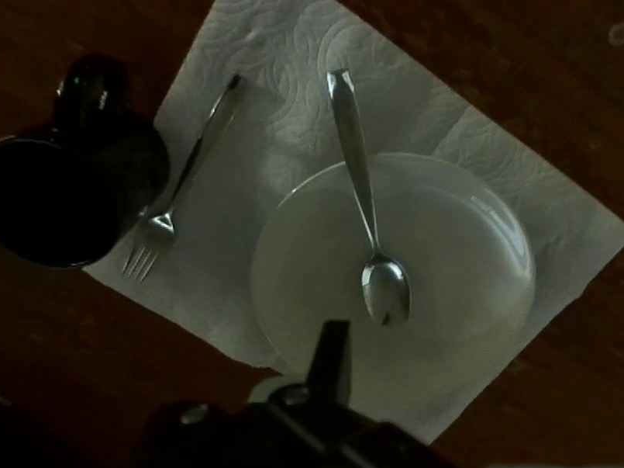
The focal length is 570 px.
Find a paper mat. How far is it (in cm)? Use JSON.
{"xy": [420, 109], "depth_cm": 40.0}
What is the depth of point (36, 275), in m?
0.454
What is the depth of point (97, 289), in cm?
46.3
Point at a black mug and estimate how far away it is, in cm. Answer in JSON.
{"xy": [104, 170], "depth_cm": 32.0}
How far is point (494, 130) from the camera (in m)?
0.408
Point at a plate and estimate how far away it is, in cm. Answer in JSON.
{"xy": [459, 247], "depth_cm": 43.3}
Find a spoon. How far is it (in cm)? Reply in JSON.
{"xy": [363, 195], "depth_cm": 39.9}
